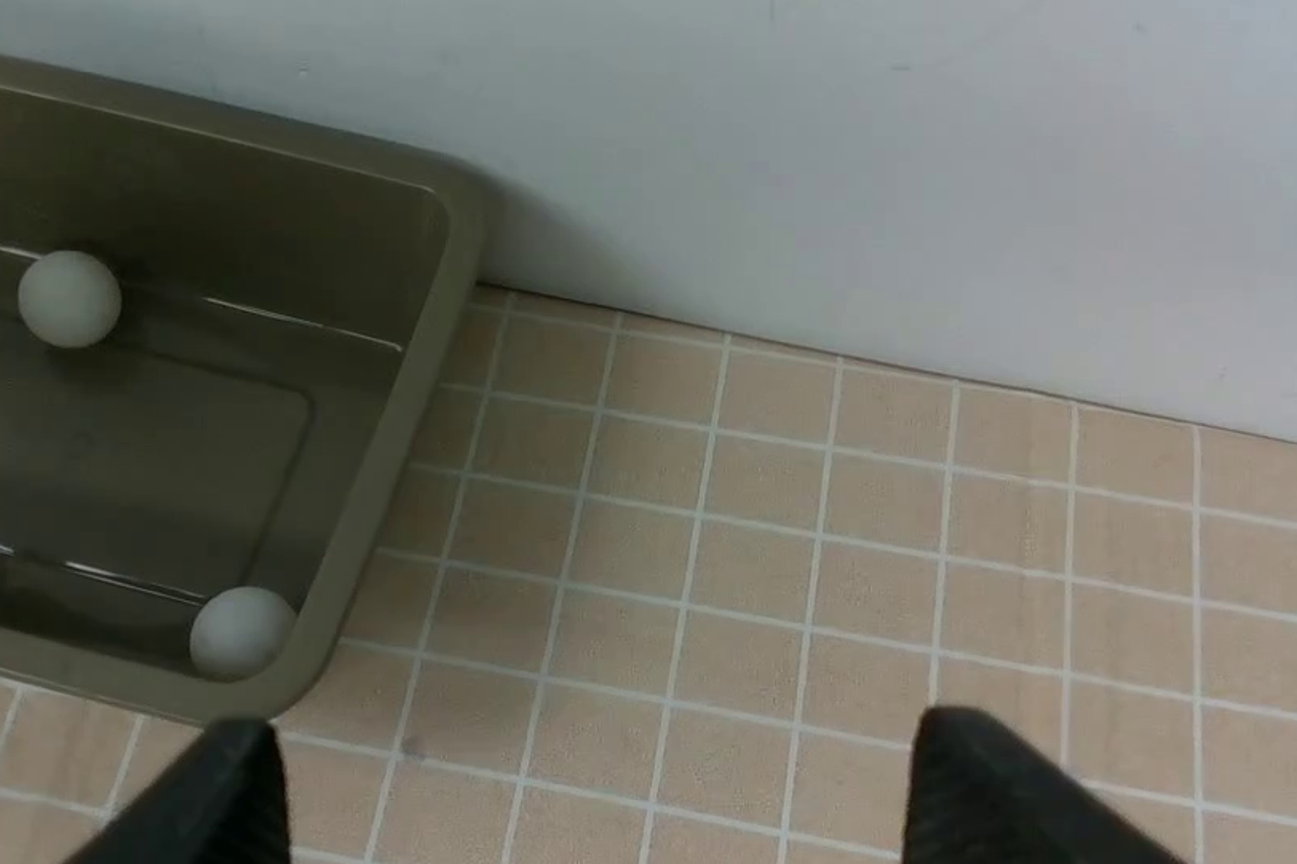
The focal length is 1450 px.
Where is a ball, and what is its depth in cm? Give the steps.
Pixel: (71, 294)
Edge pixels: (18, 299), (120, 299)
Span in the image = 120 - 18 = 102 px
Real span ≈ 4.0 cm
Depth = focal length × real span / span in the image = 1450 × 4.0 / 102 = 56.9 cm
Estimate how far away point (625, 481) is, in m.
0.583
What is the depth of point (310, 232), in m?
0.578
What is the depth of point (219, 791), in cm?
10.1
